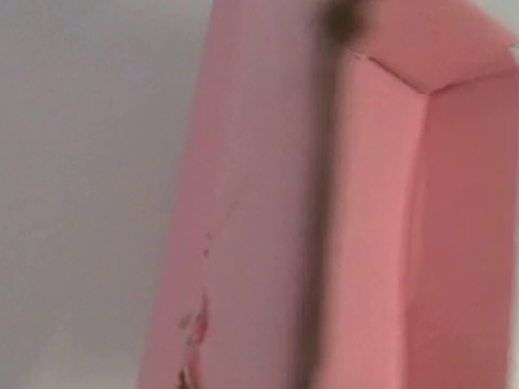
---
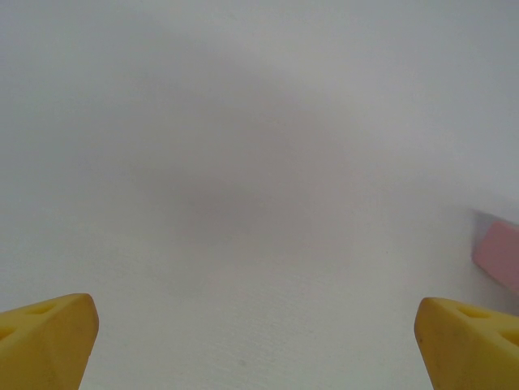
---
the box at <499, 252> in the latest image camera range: 0.268 m
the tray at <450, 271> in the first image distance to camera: 0.249 m
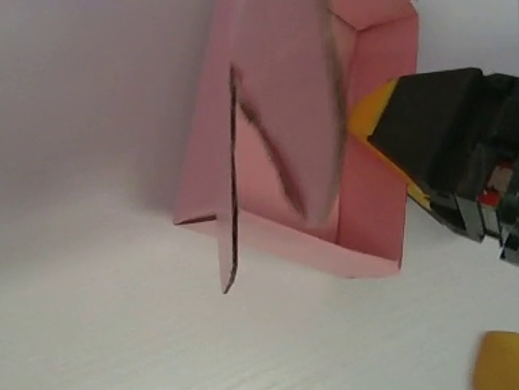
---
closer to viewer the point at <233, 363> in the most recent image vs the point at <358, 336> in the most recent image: the point at <233, 363> in the most recent image
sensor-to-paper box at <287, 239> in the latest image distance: 0.233 m
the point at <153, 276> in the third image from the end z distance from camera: 0.261 m
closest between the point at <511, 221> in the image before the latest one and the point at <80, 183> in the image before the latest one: the point at <80, 183> in the image before the latest one
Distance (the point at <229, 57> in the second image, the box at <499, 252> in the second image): 0.289 m
